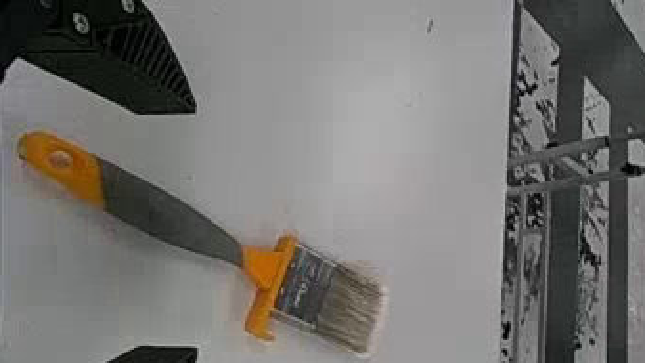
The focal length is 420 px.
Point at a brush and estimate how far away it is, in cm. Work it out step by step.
Pixel: (318, 295)
Opposite edges: (42, 173), (374, 335)
Size in the image = sqrt((374 - 42)^2 + (335 - 173)^2) = 369 px
Physical size: about 21.5 cm
Distance from the camera = focal length * physical size / size in the image = 420 * 21.5 / 369 = 24.5 cm
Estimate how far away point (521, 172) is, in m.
1.965
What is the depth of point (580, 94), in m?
2.479
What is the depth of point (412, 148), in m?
0.361
